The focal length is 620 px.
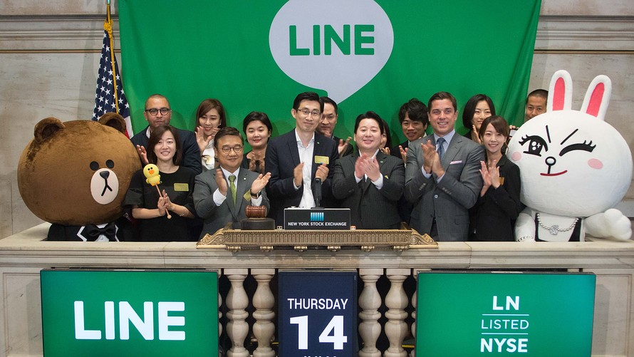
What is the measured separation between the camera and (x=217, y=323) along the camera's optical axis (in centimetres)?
340

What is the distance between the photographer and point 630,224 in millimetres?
3668

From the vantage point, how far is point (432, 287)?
3.36 m

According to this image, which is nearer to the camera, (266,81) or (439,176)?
(439,176)

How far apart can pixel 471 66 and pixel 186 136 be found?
8.60 feet

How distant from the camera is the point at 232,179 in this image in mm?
4203

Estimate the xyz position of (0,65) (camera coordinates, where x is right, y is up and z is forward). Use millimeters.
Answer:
(-3142, 1124, 6152)

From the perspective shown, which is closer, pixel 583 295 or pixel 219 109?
pixel 583 295

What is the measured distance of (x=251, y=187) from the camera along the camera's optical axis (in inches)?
166

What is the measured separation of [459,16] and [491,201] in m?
2.15

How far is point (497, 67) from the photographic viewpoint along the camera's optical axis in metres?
5.61

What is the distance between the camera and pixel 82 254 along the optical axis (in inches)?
139

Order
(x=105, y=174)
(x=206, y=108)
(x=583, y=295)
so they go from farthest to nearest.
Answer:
(x=206, y=108) > (x=105, y=174) > (x=583, y=295)

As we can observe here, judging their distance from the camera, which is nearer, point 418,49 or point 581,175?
point 581,175

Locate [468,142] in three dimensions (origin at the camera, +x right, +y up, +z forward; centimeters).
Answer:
(105, 25, 431)

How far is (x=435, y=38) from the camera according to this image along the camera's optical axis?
562 cm

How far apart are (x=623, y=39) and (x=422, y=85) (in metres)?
2.04

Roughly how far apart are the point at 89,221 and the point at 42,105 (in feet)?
8.32

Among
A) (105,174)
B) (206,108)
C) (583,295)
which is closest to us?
(583,295)

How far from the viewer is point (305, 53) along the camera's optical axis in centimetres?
570

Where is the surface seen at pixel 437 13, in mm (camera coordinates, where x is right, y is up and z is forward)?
(1091, 1487, 5602)

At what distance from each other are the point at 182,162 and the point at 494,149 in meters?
2.33

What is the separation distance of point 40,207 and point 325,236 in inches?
79.1
